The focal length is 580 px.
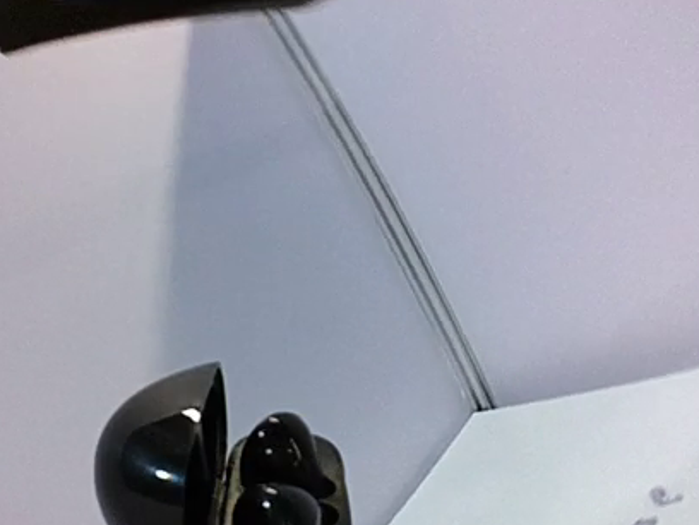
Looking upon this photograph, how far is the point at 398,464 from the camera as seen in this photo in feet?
2.468

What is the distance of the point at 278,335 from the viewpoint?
67.3 centimetres

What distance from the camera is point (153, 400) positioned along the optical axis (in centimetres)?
8.5

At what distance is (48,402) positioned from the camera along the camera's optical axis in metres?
0.460

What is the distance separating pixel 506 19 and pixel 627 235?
1.032 ft

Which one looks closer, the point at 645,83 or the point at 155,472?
the point at 155,472

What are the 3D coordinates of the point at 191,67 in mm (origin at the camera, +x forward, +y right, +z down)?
(702, -198, -252)

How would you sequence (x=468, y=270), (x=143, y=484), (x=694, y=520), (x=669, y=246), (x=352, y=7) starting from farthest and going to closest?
(x=468, y=270)
(x=352, y=7)
(x=669, y=246)
(x=694, y=520)
(x=143, y=484)

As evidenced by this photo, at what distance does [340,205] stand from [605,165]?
370mm

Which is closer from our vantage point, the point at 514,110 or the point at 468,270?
the point at 514,110

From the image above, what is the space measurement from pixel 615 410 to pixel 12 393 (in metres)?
0.681

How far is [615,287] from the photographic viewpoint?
0.740m

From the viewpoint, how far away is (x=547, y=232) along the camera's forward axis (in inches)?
30.42

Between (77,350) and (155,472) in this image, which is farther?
(77,350)

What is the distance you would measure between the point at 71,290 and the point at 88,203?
9.6 cm

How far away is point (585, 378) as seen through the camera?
81.8 cm

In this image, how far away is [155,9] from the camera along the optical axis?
0.110 m

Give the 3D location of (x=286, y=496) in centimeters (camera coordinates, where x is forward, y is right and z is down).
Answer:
(7.7, -0.8, 3.3)

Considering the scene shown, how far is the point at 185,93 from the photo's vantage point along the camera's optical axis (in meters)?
0.683

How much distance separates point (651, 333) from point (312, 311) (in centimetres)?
46.7

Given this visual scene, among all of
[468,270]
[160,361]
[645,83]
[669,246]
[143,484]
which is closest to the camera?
[143,484]

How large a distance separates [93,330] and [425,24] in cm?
57.4

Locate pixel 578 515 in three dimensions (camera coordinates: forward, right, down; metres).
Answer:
(0.530, 0.241, 0.252)
